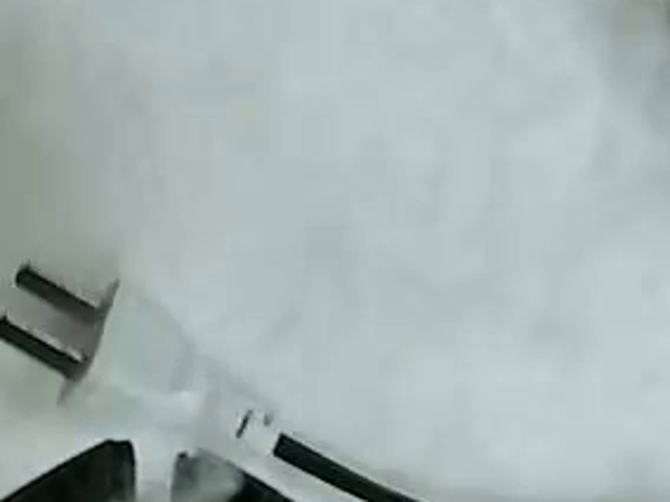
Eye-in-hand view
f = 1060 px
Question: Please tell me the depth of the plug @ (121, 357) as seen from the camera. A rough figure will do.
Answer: 18cm

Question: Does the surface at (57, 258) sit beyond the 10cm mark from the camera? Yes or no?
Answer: yes

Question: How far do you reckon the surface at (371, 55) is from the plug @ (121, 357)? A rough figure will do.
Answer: 7cm

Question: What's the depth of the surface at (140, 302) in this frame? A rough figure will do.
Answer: 19cm

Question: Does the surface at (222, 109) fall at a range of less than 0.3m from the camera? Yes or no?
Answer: yes

